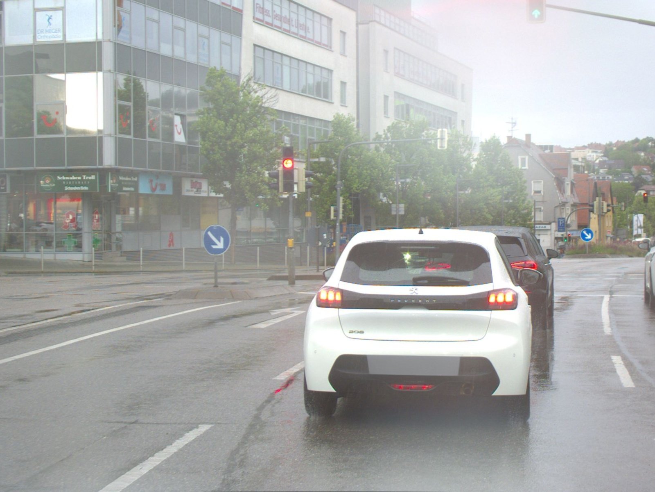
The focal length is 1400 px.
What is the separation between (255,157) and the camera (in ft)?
226

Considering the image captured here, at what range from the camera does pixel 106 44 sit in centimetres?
6385

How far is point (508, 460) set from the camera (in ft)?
32.0

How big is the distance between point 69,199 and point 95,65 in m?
6.58

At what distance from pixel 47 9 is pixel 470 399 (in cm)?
5750

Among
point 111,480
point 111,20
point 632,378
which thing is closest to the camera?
point 111,480

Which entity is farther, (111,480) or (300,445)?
(300,445)

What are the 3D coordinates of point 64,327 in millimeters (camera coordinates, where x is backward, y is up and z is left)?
(-19064, -1106, 3575)

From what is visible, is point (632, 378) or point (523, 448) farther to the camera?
point (632, 378)

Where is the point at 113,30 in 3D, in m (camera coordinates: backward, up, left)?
(-63.48, 9.68, 9.70)

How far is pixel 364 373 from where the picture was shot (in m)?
9.88

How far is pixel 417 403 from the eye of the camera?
9843 millimetres

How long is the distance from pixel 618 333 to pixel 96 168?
49177 millimetres

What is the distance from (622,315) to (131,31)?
4541 centimetres

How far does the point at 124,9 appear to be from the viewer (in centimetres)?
6357

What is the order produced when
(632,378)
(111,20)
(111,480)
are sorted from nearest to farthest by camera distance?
1. (111,480)
2. (632,378)
3. (111,20)

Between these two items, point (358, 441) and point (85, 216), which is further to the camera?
point (85, 216)

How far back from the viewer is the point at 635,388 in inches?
502

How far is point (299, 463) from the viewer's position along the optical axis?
8880 mm

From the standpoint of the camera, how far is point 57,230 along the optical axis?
2621 inches

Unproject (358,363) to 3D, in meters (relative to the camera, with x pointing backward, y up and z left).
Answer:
(-9.94, -0.82, -0.22)

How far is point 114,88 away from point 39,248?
8890 millimetres

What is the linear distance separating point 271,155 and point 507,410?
5943 cm
